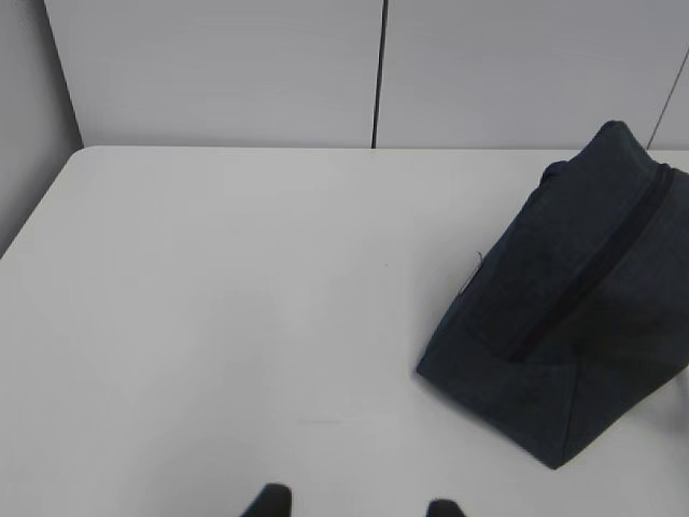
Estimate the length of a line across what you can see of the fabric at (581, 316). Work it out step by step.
Actual size ≈ 22.3 cm
Edges: (501, 431), (682, 172)
Size in pixels = √((682 − 501)² + (431 − 172)²) = 316 px
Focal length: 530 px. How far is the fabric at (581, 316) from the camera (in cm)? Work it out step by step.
Depth = focal length × actual size ÷ size in pixels = 530 × 22.3 ÷ 316 = 37.4 cm
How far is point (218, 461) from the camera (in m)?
0.394
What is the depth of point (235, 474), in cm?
38.6
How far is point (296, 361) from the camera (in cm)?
46.9
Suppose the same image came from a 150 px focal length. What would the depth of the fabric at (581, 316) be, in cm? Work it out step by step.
Depth = focal length × actual size ÷ size in pixels = 150 × 22.3 ÷ 316 = 10.6 cm
